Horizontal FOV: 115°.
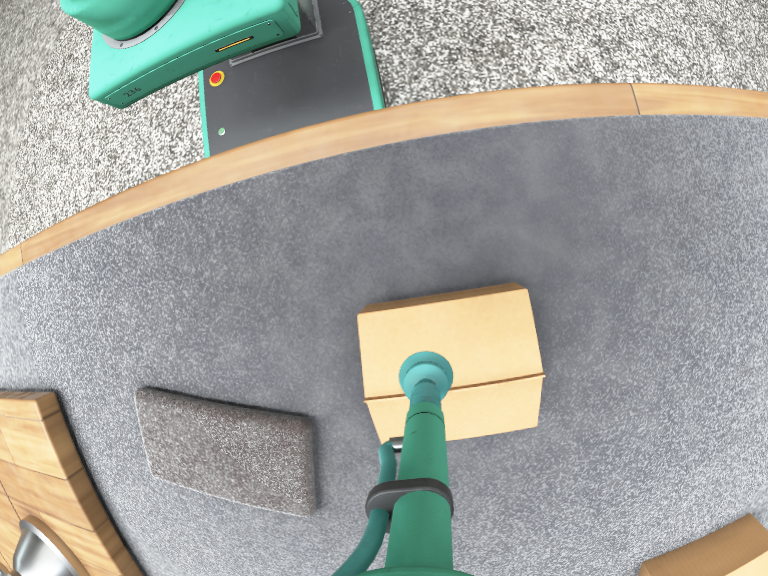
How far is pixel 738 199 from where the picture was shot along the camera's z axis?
37.1 cm

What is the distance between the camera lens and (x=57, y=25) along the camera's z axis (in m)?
1.186

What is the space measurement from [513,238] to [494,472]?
309mm

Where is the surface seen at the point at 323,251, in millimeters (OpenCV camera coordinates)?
(-72, -43, 450)

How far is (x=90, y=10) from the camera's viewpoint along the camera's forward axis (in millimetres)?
260

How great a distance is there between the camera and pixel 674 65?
3.076ft

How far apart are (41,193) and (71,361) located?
4.816 ft

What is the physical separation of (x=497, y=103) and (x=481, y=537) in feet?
1.975

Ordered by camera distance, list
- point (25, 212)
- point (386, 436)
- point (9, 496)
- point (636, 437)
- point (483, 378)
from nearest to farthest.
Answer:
point (483, 378) → point (386, 436) → point (636, 437) → point (9, 496) → point (25, 212)

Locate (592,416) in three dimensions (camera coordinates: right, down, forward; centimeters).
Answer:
(27.7, 17.1, 43.7)

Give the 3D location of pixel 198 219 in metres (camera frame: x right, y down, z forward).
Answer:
(-0.247, -0.091, 0.464)

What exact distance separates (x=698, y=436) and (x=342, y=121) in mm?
690

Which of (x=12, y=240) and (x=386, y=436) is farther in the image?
(x=12, y=240)

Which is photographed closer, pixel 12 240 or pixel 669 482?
pixel 669 482

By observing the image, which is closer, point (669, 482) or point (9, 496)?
point (669, 482)

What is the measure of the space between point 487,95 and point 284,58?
691 millimetres

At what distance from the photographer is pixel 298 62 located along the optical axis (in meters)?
0.851

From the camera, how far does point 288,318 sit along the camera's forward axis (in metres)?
0.466

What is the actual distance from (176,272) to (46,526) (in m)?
0.821

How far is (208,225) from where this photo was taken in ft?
1.520

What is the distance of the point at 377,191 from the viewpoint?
0.433 m

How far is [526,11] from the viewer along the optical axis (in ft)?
3.244

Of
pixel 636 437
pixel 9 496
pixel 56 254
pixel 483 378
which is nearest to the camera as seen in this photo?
pixel 483 378
